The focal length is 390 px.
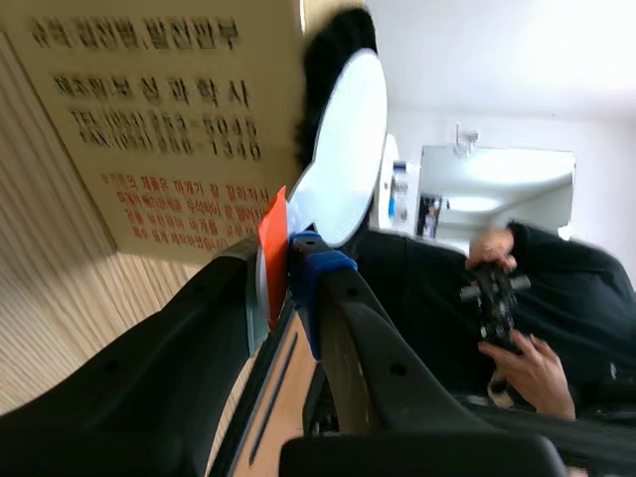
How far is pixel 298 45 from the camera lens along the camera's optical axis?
0.340 feet

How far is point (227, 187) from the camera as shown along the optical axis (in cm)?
13.9

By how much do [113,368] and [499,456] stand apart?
5.7cm

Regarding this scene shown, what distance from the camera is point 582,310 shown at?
88.8 centimetres

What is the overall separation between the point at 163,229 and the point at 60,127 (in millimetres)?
53

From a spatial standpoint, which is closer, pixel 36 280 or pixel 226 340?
pixel 226 340

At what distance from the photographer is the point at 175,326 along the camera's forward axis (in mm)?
74

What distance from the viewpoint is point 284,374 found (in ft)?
1.675

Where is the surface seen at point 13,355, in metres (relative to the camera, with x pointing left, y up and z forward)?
(0.122, -0.047, 0.150)

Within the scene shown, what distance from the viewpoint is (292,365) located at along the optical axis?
546mm

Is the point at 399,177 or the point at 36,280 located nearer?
the point at 36,280

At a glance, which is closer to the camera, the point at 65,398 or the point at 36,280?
the point at 65,398

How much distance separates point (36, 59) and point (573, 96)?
2.407 meters

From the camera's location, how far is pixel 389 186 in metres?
2.435

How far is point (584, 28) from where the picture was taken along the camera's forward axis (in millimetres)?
1493

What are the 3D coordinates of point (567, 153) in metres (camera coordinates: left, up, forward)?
(-1.422, 0.483, 2.244)

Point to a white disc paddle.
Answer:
(343, 149)

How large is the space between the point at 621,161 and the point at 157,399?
275.8 cm
